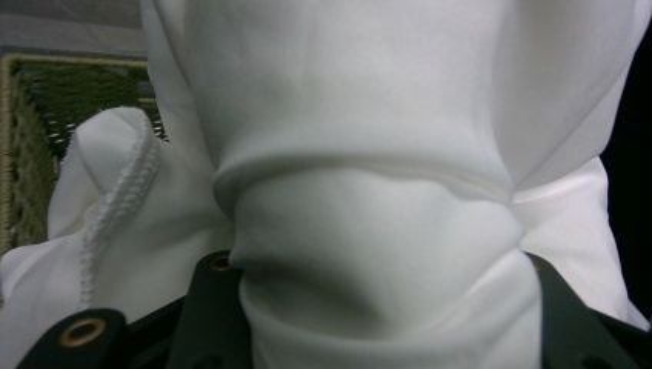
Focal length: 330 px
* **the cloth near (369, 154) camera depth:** 6.3 centimetres
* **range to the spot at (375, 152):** 6.3 centimetres
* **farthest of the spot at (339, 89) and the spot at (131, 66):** the spot at (131, 66)
